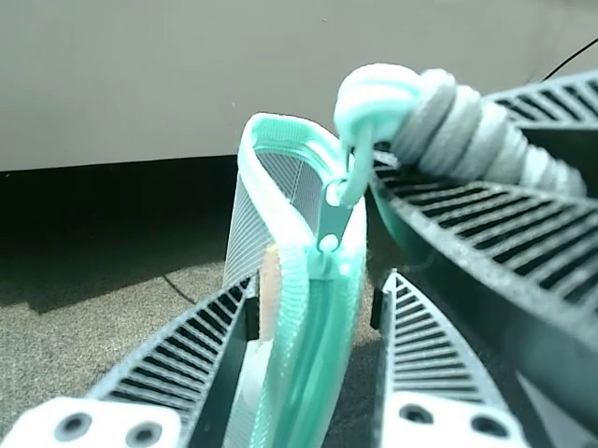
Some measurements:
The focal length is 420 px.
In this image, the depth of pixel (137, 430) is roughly 0.07 meters.
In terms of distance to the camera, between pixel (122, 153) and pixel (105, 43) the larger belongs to pixel (122, 153).
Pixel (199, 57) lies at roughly 0.37 meters from the camera.
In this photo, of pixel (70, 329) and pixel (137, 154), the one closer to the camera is pixel (70, 329).
